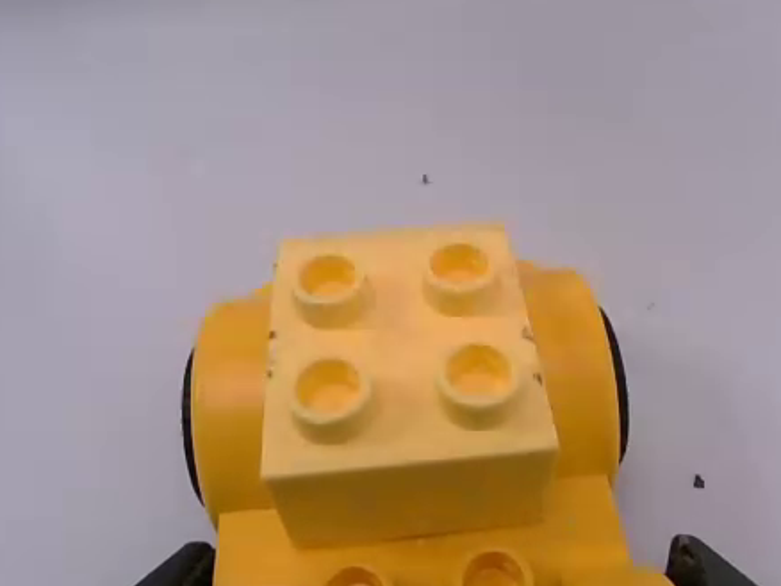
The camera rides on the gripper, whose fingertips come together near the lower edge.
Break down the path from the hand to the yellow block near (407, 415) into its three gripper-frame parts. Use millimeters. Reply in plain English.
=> In the end effector's own frame, reaching the yellow block near (407, 415) takes a move of 4 mm to the left, 31 mm up and 6 mm back.
